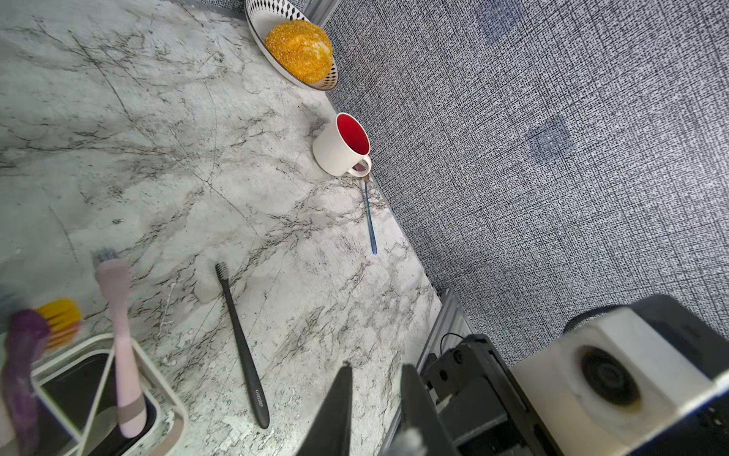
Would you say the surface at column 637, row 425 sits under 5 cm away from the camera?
No.
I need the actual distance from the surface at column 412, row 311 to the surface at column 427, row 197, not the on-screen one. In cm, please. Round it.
About 26 cm.
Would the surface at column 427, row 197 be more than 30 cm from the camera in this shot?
Yes.
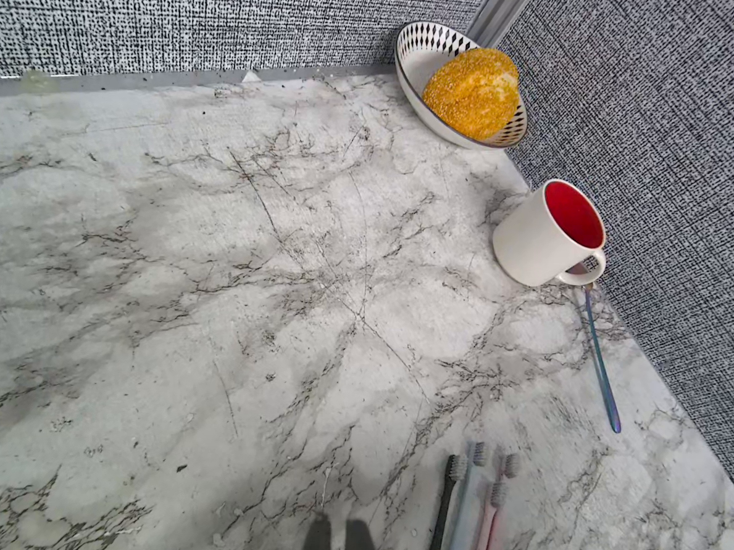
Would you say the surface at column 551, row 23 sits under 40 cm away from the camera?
No.
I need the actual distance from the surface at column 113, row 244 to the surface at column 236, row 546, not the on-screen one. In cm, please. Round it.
About 21 cm.
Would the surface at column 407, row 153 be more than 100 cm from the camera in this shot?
No.
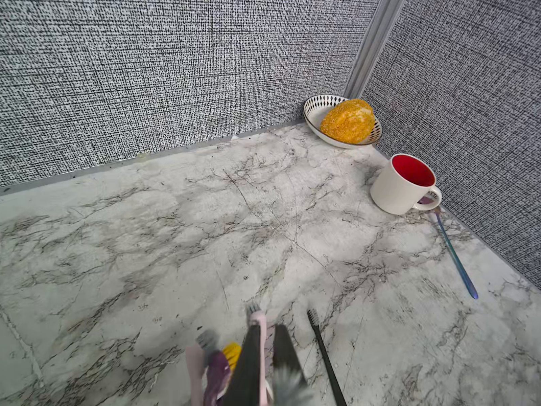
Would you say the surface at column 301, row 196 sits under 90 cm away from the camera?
Yes.
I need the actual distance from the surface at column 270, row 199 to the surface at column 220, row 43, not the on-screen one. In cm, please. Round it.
About 28 cm.
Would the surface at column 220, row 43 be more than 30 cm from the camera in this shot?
Yes.
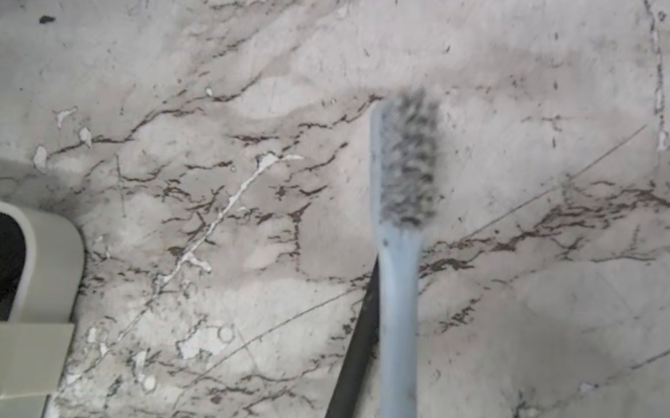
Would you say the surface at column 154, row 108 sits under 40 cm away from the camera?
Yes.
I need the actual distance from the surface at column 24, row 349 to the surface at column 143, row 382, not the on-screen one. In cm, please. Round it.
About 3 cm.
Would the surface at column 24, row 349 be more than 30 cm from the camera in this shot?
No.
